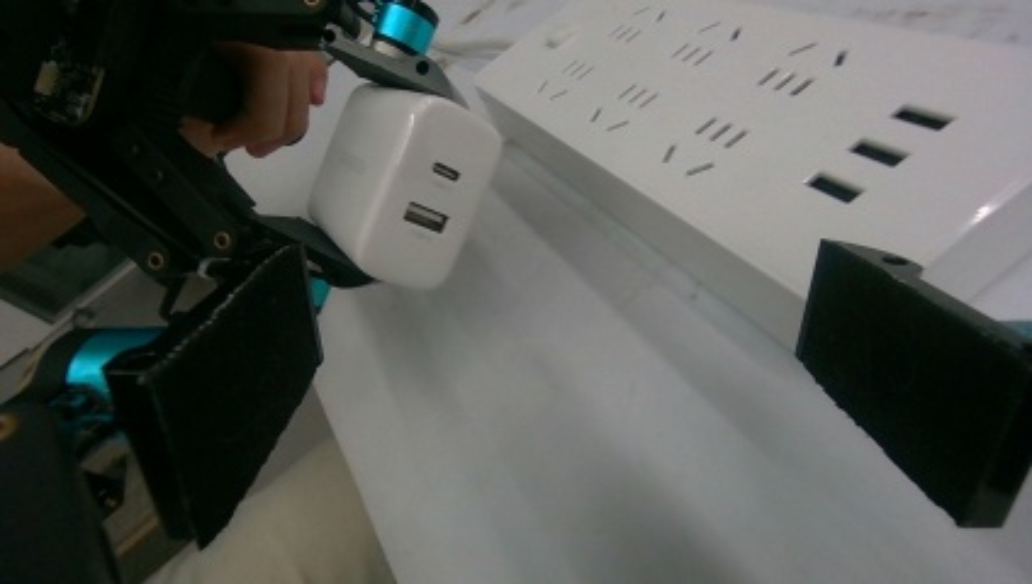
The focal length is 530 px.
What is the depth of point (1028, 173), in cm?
10.9
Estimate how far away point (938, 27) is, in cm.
18.5
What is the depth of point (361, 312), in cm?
23.7
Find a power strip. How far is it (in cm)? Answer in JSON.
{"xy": [760, 127], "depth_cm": 15.2}
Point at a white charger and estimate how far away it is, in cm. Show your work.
Location: (414, 152)
Edge pixels: (365, 268), (437, 97)
Size in the image = √((437 − 365)² + (268 − 97)²) = 186 px
True size ≈ 4.4 cm
Distance from the camera = focal length × true size / size in the image = 530 × 4.4 / 186 = 12.5 cm
